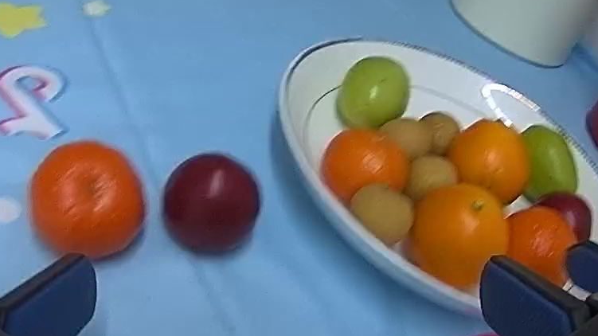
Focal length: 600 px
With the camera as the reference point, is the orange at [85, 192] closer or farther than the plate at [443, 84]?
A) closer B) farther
A

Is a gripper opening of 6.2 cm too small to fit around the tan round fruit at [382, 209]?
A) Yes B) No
B

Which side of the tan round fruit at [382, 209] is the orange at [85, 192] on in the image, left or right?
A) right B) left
B

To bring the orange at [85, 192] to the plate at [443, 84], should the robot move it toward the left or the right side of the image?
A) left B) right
B

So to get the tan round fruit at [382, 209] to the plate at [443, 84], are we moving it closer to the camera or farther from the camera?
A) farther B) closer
A

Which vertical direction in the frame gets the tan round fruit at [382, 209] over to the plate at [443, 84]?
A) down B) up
B

